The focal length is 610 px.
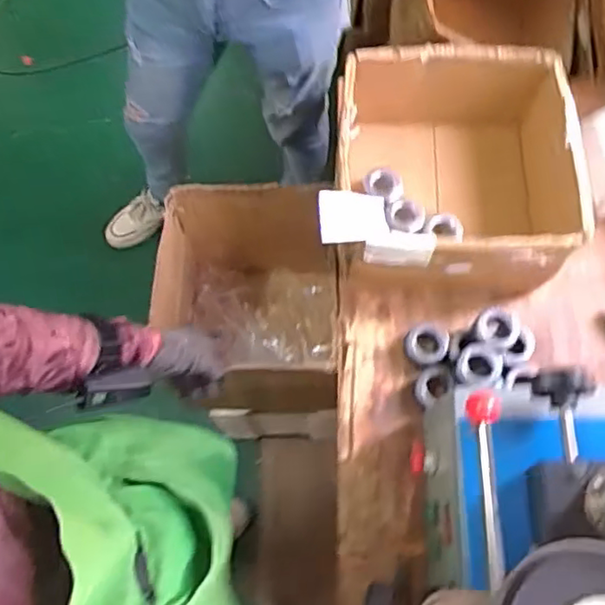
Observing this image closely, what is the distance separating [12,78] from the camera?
187.4 cm

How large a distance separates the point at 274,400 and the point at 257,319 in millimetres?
168

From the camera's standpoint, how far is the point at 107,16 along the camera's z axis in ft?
6.71

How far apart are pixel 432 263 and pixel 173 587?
1.659ft

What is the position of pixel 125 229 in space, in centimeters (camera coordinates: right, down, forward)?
(-47.4, -19.6, 163.9)

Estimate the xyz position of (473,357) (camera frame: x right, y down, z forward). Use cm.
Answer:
(24.0, 7.7, 85.9)

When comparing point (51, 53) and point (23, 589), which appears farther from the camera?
point (51, 53)

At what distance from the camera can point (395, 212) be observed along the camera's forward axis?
0.97 metres

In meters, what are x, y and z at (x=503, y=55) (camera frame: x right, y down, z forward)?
(0.298, -0.367, 0.912)

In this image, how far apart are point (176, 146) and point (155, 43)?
0.934ft

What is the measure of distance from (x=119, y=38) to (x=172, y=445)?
1.67m

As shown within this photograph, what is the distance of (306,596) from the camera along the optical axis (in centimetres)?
131.3

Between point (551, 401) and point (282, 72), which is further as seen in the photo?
point (282, 72)

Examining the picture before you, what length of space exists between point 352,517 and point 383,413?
6.27 inches

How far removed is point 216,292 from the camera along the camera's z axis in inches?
47.67

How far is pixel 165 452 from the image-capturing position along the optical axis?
0.67 meters

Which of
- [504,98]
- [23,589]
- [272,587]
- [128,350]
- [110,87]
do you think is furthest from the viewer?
[110,87]

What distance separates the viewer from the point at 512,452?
2.194ft

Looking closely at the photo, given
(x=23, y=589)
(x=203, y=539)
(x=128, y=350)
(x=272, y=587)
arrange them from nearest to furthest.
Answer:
(x=23, y=589), (x=203, y=539), (x=128, y=350), (x=272, y=587)

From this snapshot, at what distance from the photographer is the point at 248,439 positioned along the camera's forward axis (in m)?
1.48

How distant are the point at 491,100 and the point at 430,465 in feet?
1.91

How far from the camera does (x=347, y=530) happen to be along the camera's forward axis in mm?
832

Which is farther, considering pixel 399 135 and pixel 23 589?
pixel 399 135
